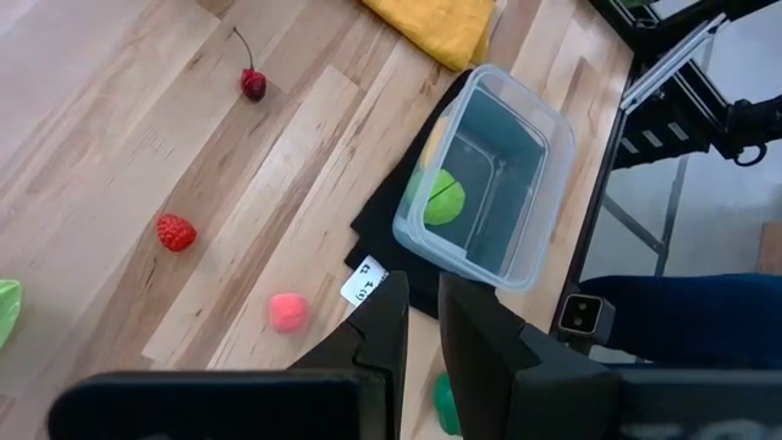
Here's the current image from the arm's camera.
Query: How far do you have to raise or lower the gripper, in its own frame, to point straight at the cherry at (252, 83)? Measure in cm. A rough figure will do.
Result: up: 5 cm
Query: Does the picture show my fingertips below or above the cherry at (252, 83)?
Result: below
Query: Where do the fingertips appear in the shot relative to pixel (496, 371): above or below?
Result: above
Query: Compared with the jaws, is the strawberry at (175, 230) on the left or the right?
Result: left
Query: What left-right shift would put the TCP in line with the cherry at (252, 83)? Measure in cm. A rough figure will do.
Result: left: 12 cm
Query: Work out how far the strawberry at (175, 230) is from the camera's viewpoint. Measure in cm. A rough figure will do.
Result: 28 cm
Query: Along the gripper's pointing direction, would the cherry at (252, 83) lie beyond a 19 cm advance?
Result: yes
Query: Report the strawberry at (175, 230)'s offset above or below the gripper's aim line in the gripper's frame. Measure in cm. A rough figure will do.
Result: down: 4 cm
